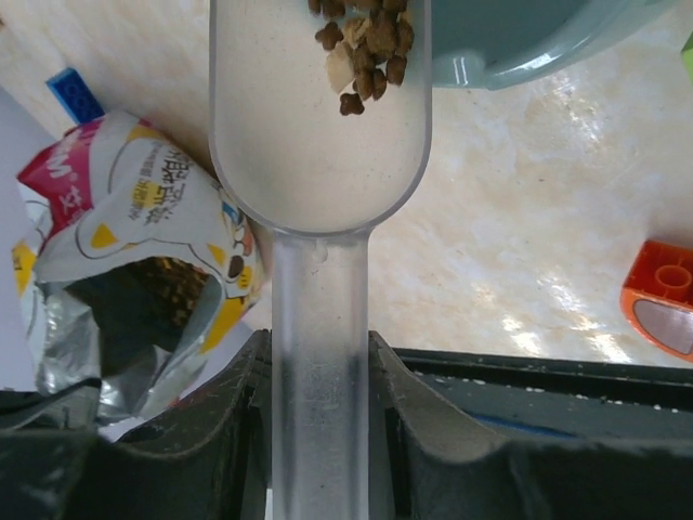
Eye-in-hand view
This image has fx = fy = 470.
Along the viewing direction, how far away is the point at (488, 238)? 290 mm
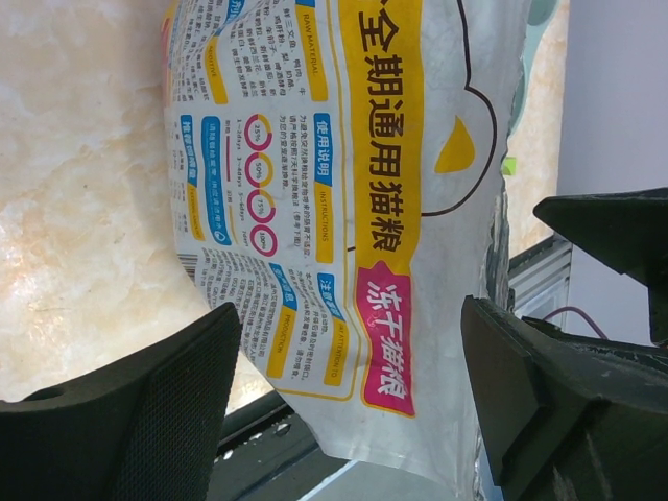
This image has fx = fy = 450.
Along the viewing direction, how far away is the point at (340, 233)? 232 mm
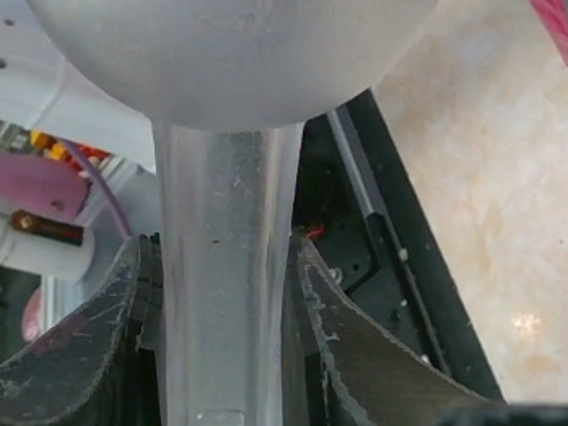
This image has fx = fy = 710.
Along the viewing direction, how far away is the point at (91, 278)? 907 mm
